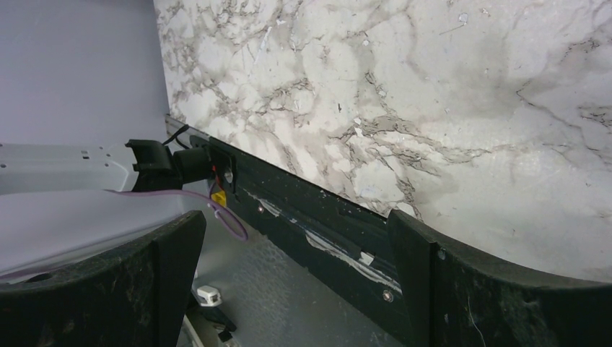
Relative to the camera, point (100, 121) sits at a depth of 71 centimetres.
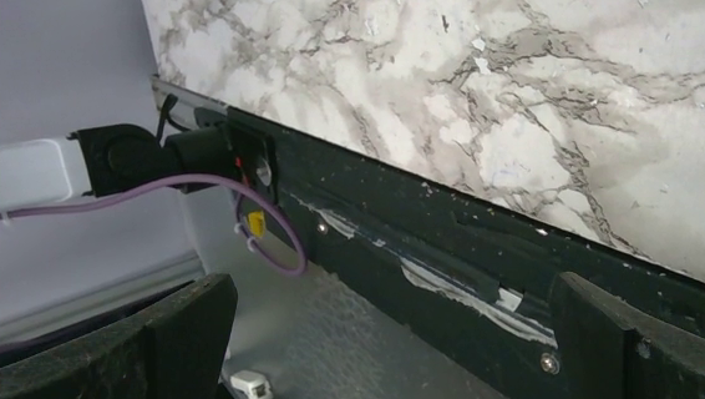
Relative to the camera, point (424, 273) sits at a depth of 36 centimetres.
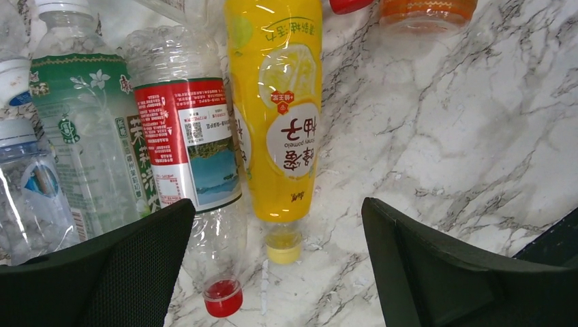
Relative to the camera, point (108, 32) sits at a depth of 24 centimetres.
